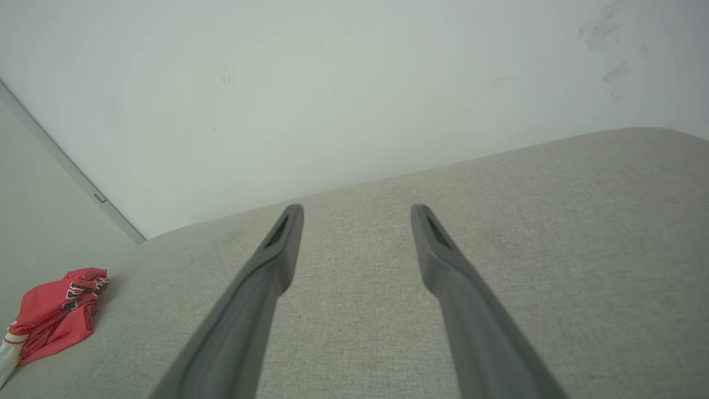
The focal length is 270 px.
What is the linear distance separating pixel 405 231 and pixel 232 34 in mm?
546

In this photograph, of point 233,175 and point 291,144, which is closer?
point 291,144

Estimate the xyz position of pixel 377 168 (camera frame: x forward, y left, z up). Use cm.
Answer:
(67.3, -6.1, 6.7)

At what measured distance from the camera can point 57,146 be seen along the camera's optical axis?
2.626ft

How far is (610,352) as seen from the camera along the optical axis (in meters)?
0.17

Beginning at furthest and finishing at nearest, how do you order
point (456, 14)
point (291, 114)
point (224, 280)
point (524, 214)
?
point (291, 114) → point (456, 14) → point (224, 280) → point (524, 214)

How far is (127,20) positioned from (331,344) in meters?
0.79

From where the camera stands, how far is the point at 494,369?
0.178 ft

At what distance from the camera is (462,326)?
0.07 metres

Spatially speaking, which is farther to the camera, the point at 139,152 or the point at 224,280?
the point at 139,152

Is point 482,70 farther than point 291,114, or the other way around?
point 291,114

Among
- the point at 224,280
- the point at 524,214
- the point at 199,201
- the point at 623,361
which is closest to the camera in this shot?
the point at 623,361

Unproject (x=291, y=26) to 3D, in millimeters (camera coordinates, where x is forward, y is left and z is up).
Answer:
(536, 124, 339)

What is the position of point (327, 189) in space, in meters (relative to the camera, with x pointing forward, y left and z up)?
(0.727, 0.070, 0.016)

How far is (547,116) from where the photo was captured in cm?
54.7

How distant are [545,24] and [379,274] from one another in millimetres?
532

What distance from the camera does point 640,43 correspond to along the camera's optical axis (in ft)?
1.49

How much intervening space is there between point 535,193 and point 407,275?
7.39 inches

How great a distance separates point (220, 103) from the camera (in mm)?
646

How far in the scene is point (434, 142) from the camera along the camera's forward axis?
24.24 inches

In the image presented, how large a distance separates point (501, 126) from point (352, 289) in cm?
49.6

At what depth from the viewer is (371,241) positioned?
1.107ft

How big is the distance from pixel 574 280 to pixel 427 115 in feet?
1.46
